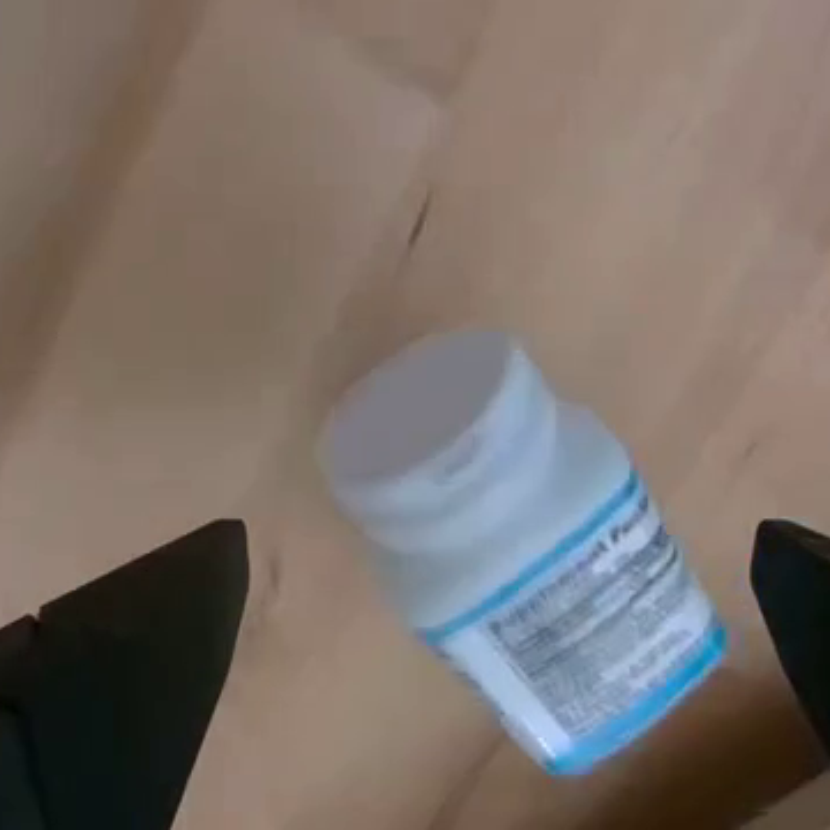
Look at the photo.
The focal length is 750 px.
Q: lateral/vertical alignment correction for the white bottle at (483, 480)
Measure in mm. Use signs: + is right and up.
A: (-4, +6)
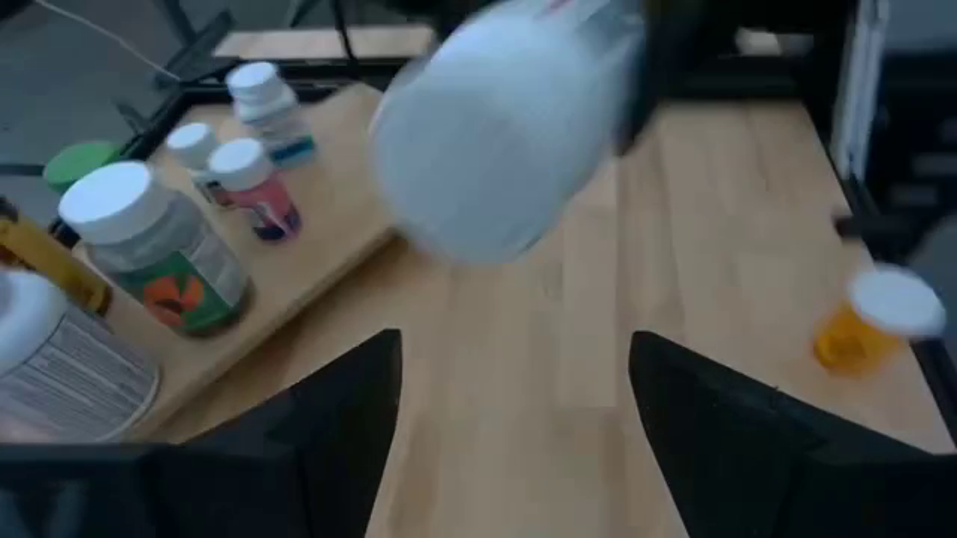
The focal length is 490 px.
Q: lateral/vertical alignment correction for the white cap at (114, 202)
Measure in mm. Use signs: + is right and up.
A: (-205, +4)
